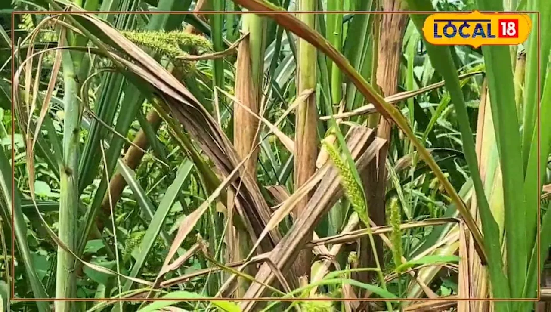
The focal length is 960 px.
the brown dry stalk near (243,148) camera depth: 1.5 m.
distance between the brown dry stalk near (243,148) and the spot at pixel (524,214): 0.5 m.
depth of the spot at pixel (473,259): 1.3 m.
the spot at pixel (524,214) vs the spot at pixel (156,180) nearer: The spot at pixel (524,214).
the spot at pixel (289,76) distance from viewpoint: 1.9 m.
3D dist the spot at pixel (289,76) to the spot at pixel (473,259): 0.7 m.
